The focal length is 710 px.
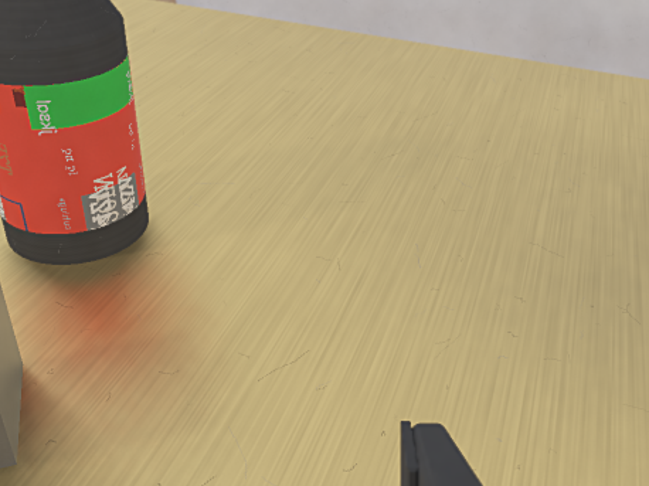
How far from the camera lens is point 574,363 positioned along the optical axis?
0.250 metres

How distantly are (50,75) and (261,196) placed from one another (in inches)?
4.57

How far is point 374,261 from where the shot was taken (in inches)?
11.65

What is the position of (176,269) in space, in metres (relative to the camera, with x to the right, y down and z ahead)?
(-0.059, 0.011, 0.288)

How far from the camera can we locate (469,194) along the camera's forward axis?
0.342 metres

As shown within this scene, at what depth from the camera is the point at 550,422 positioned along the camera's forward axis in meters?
0.228

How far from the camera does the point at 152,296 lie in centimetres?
27.5

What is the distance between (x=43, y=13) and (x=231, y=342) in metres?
0.128

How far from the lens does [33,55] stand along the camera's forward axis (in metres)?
0.239

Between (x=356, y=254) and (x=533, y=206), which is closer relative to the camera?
(x=356, y=254)

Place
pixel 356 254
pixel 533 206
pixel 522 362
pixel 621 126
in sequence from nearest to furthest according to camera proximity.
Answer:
pixel 522 362 < pixel 356 254 < pixel 533 206 < pixel 621 126

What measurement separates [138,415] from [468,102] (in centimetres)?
28.8

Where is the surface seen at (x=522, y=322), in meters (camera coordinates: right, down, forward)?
(0.075, 0.030, 0.267)

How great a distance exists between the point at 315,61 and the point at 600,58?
26.6cm

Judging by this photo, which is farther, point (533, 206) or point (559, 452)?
point (533, 206)

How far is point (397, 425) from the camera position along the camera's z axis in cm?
22.6

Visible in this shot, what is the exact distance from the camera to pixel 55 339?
0.255m
